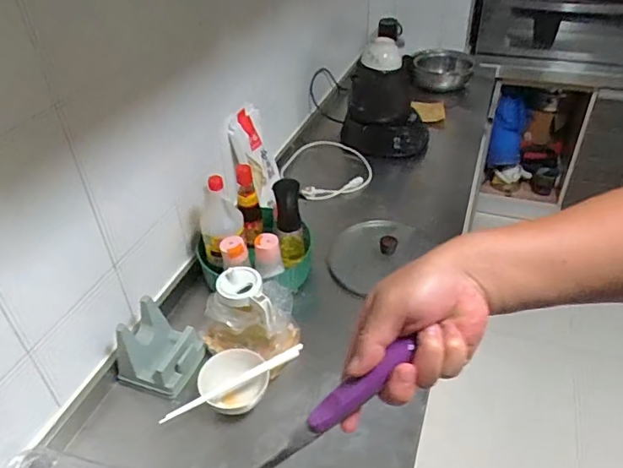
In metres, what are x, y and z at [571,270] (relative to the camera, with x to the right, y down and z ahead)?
(0.200, 0.028, 0.387)

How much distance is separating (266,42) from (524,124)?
1059 mm

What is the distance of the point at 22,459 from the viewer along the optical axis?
0.715 meters

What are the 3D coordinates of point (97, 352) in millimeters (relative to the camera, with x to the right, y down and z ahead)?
(-377, 209, 888)

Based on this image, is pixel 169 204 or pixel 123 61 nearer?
pixel 123 61

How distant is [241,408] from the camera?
796mm

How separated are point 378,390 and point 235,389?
1.594 feet

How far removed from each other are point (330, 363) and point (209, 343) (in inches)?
8.93

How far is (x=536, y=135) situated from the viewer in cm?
196.5

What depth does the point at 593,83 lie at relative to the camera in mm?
1564

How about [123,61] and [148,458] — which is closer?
[148,458]

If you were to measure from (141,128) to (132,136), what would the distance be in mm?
28

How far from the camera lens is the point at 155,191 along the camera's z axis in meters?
1.235

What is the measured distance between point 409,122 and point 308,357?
30.26 inches

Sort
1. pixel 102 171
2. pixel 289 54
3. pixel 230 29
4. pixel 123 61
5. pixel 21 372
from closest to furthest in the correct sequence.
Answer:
pixel 21 372, pixel 123 61, pixel 102 171, pixel 230 29, pixel 289 54

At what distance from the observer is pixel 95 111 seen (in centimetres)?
106.0

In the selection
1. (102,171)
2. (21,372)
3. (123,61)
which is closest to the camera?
(21,372)

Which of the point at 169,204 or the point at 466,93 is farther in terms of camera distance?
the point at 466,93

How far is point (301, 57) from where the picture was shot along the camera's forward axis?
148.8cm

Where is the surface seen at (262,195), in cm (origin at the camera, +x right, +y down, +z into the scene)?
(-11.6, -9.2, 120.4)

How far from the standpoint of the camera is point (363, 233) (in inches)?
46.07

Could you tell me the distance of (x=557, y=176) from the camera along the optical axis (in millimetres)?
2177

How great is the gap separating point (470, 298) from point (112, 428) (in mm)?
700
